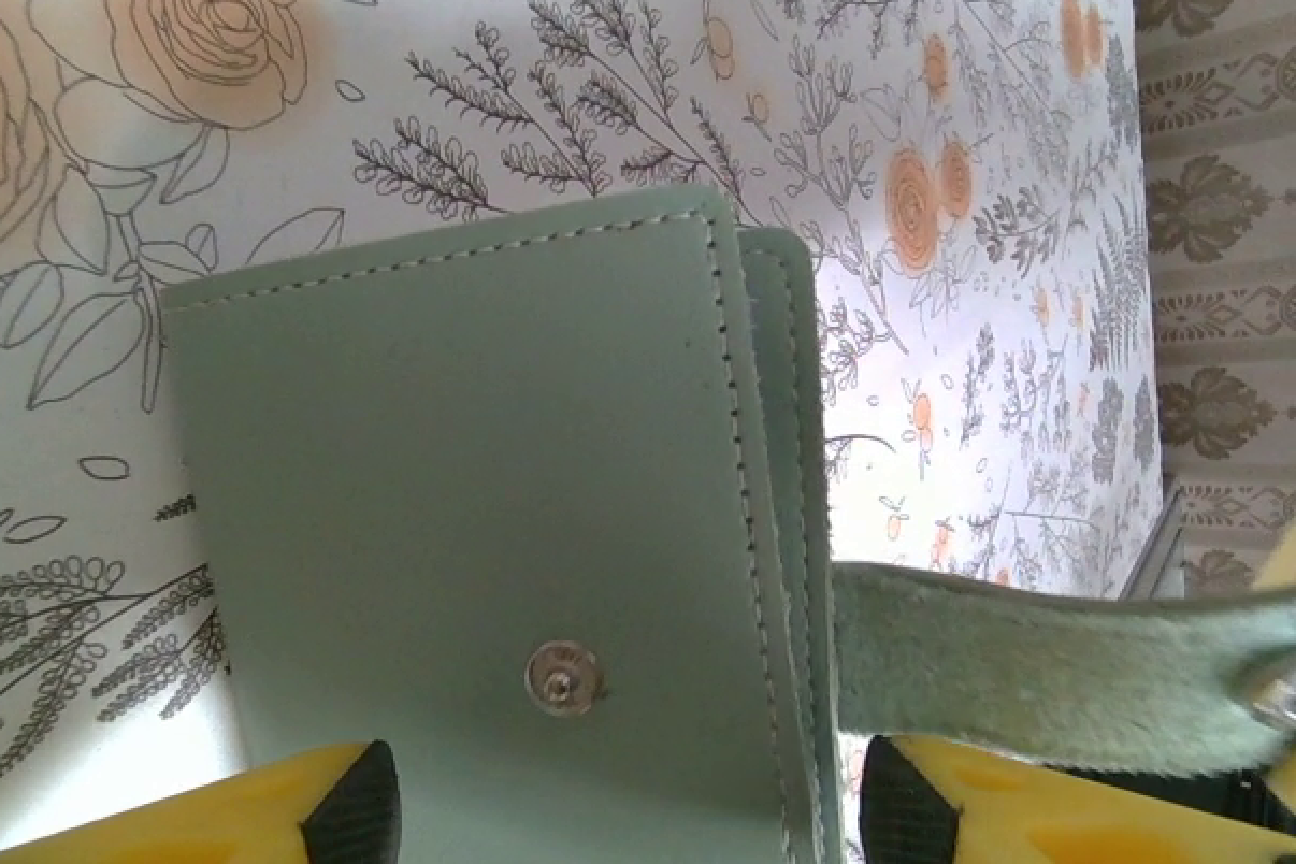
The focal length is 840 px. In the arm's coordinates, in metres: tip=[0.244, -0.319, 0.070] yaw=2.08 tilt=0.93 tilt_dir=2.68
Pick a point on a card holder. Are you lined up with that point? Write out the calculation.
Card holder: at (501, 577)
Spot straight below the gripper: (589, 763)
Error right in the image ≈ -0.007 m
Error up in the image ≈ 0.022 m
Image right, in the arm's axes = (cos(yaw), sin(yaw)) = (cos(2.08), sin(2.08)) = (-0.487, 0.873)
Image up, in the arm's axes = (-sin(yaw), cos(yaw)) = (-0.873, -0.487)
Move = error right × image right + error up × image up = -0.007 × (-0.487, 0.873) + 0.022 × (-0.873, -0.487) = (-0.016, -0.017) m
Target = tip + move = (0.244, -0.319) + (-0.016, -0.017) = (0.228, -0.336) m
Distance to move = √((-0.016)² + (-0.017)²) = 0.023 m
Lined up (within 0.02 m)? 0.023 ≥ 0.02, so no
